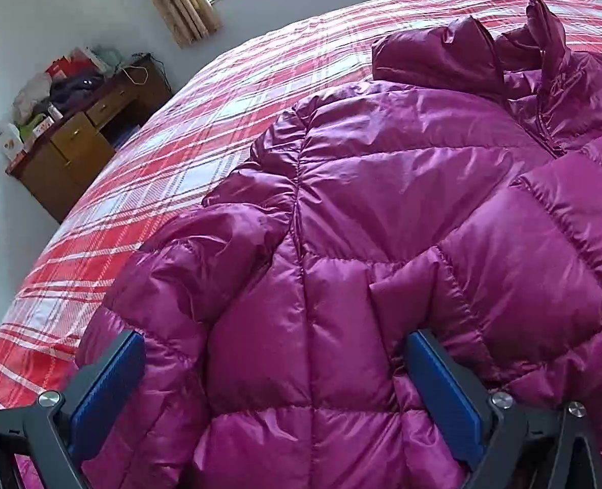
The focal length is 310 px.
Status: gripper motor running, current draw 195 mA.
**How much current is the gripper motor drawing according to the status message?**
The gripper motor is drawing 195 mA.

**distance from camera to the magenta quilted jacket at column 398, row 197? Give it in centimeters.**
Maybe 13.2 centimetres.

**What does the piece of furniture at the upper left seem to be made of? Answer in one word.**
Wood

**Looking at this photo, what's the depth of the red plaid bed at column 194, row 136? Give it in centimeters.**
The red plaid bed at column 194, row 136 sits about 38.1 centimetres away.

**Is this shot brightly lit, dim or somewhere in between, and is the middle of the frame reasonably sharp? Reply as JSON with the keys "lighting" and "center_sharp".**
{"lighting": "in between", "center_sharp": true}

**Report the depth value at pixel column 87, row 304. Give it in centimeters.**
About 22.6 centimetres.

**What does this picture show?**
A shiny magenta puffer jacket lies on a red and white plaid bed in front of two gripper fingers, with a cluttered desk in the background.

